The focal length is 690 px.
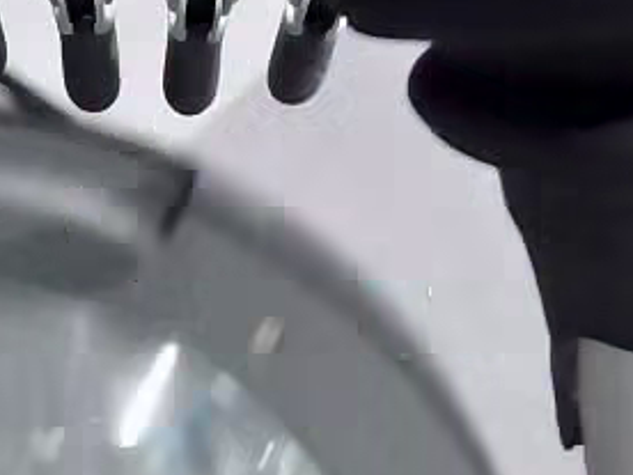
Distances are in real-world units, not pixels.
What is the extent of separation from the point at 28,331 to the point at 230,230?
97mm

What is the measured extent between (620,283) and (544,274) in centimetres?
1.1

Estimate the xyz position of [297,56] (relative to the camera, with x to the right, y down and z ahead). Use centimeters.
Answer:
(-0.5, -4.6, 17.3)

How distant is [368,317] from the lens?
246 mm

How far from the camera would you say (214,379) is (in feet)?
0.885

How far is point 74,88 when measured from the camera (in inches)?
7.24

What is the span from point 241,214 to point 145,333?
6.6 cm

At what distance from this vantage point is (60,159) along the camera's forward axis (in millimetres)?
238

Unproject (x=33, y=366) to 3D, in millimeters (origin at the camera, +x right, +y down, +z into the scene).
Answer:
(-114, 52, 270)

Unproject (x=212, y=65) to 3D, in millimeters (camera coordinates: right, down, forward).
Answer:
(-28, -46, 179)

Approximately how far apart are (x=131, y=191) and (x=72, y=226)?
39 millimetres

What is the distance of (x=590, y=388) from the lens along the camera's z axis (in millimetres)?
104

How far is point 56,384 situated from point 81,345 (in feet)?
0.067

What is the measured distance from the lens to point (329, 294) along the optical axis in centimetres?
24.3

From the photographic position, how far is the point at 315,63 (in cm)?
17.5

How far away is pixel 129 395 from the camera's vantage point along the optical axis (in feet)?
0.896

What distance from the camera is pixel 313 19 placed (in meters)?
0.156
